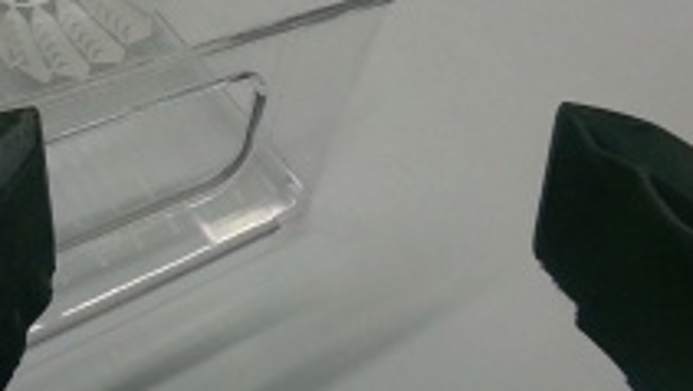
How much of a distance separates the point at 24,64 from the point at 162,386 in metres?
0.105

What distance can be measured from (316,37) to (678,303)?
80 mm

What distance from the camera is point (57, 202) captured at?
0.590 feet

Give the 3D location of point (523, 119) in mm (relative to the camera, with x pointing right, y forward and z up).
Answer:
(59, 252, 26)

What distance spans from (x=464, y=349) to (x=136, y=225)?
90 mm

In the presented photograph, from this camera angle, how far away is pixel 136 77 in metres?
0.113

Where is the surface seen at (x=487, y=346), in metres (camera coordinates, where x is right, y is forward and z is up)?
(0.035, 0.190, -0.039)

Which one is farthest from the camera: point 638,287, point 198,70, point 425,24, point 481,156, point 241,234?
point 425,24

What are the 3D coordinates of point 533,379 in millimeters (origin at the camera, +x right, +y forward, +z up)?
(46, 188, -46)

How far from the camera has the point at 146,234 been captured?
181mm

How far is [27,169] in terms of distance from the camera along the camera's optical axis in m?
0.083

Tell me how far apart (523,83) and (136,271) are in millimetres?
159

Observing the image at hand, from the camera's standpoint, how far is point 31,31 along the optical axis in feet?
0.680

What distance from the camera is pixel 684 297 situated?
8.2 centimetres

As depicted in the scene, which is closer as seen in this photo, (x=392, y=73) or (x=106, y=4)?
(x=106, y=4)

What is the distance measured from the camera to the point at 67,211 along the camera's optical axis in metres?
0.179

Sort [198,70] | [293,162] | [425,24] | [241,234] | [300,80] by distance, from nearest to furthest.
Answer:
[198,70], [300,80], [241,234], [293,162], [425,24]

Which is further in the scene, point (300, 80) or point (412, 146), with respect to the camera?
point (412, 146)

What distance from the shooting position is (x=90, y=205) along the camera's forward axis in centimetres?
18.2

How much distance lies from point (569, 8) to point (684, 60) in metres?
0.048

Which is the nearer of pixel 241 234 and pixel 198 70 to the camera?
pixel 198 70

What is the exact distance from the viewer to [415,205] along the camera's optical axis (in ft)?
0.703

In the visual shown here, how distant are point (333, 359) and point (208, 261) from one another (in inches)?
1.58
